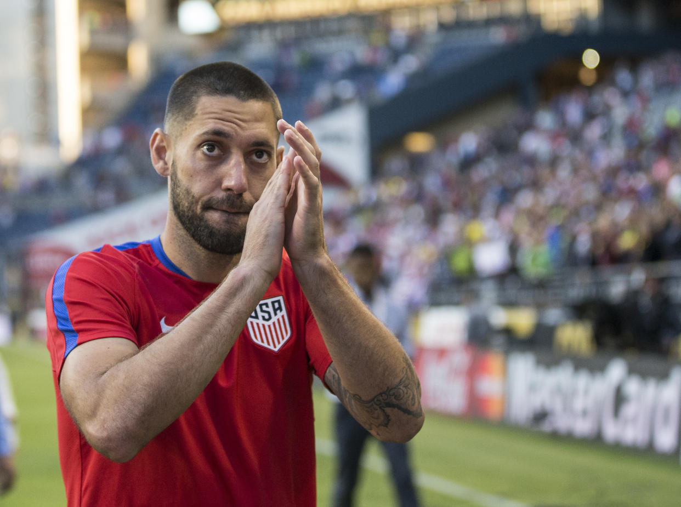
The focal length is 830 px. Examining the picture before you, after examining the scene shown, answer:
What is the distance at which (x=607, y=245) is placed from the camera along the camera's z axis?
14812 mm

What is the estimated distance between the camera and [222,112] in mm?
2264

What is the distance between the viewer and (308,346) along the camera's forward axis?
97.3 inches

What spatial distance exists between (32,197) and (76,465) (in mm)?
38284

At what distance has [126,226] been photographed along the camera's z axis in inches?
1335

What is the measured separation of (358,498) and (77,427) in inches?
257

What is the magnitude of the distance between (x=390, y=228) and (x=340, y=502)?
66.7 ft

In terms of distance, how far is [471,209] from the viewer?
24.0 metres

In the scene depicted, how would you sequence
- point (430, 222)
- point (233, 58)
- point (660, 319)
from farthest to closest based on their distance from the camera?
1. point (233, 58)
2. point (430, 222)
3. point (660, 319)

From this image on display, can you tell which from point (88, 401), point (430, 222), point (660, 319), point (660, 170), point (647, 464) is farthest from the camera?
point (430, 222)

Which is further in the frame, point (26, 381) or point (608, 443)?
point (26, 381)

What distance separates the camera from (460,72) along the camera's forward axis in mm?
36031

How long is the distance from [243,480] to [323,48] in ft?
145

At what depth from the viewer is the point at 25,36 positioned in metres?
53.0

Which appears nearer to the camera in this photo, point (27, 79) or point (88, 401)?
point (88, 401)

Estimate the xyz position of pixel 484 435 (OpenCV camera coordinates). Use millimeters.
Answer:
(2132, 2697, 12297)

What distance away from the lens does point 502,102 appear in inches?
1446

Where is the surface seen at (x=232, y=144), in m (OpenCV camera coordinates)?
(-0.29, -0.30, 2.25)

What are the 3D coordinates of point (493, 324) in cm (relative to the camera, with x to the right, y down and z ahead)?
(297, 137, 1606)

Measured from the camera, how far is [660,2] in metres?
38.2

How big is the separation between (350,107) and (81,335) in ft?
112

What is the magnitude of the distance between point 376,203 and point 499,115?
10.2 metres

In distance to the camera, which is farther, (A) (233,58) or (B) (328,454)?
(A) (233,58)
